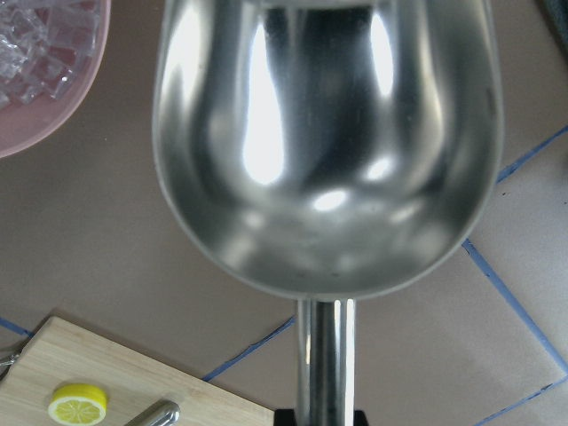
3D distance between the spot at pixel [300, 157] and the spot at pixel [34, 96] = 19 centimetres
3D distance between the spot at pixel [277, 37] and the spot at pixel [407, 204] = 7 centimetres
3D distance between the spot at pixel [30, 286] and the spot at pixel [543, 119] = 50 centimetres
viewer distance to the spot at pixel [277, 37] = 14 centimetres
estimated depth of the spot at pixel [177, 26] = 15 centimetres
viewer distance to the spot at pixel [300, 157] = 13 centimetres
deeper of the spot at pixel [407, 204] and the spot at pixel [543, 119] = the spot at pixel [543, 119]
